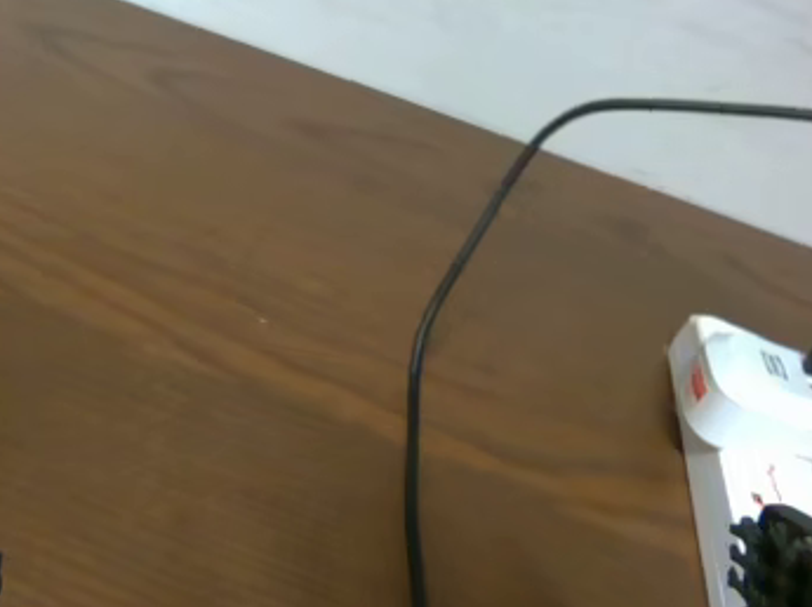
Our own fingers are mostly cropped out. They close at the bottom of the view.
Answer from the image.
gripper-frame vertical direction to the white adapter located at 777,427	down
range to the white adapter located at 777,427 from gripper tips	10.7 in
